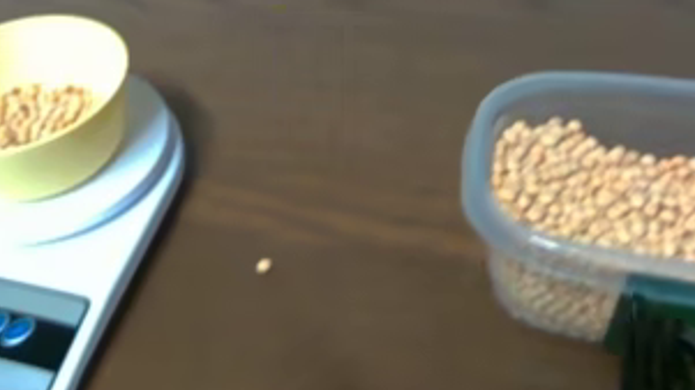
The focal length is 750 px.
From the camera, how far is the spot at pixel [407, 31]?
Options: 78 centimeters | 54 centimeters
=> 54 centimeters
Check if the spot at pixel [405, 81] is closer to camera than the spot at pixel [389, 388].
Options: No | Yes
=> No
Tell me the distance from the camera to the spot at pixel [148, 70].
Options: 229 centimeters | 51 centimeters | 108 centimeters | 486 centimeters
=> 51 centimeters
Give the depth of the spot at pixel [315, 81] relative to the camera.
Options: 27 centimeters | 14 centimeters | 93 centimeters | 50 centimeters
=> 50 centimeters
the spot at pixel [280, 188] or the spot at pixel [668, 238] nearer to camera
Options: the spot at pixel [280, 188] | the spot at pixel [668, 238]
=> the spot at pixel [668, 238]
How far is it from the spot at pixel [405, 81] over to the spot at pixel [407, 31]?
Options: 6 centimeters | 11 centimeters | 3 centimeters
=> 6 centimeters
